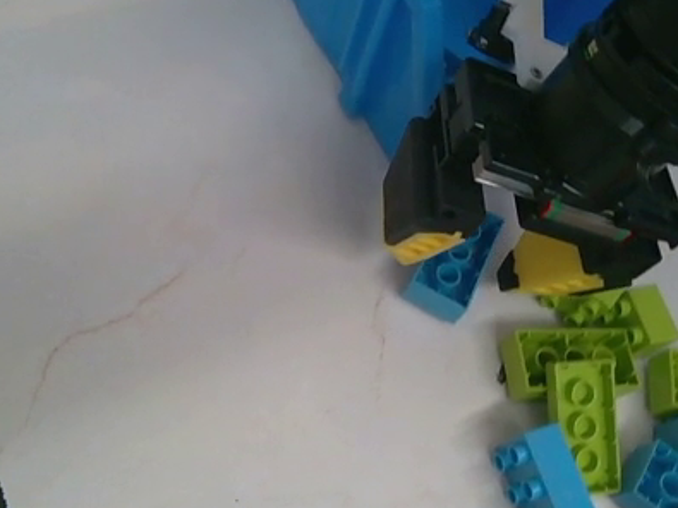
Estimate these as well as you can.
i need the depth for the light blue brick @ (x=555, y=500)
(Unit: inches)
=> 11.4 inches
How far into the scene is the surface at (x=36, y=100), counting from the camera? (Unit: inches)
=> 14.5 inches
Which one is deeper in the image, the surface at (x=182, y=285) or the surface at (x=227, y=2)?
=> the surface at (x=227, y=2)
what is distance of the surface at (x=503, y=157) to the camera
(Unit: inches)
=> 10.0 inches
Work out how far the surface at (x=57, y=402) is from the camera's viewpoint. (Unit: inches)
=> 11.7 inches
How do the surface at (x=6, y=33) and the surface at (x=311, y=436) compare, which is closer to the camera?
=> the surface at (x=311, y=436)
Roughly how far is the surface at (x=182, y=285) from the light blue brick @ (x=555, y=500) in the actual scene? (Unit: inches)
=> 7.8 inches
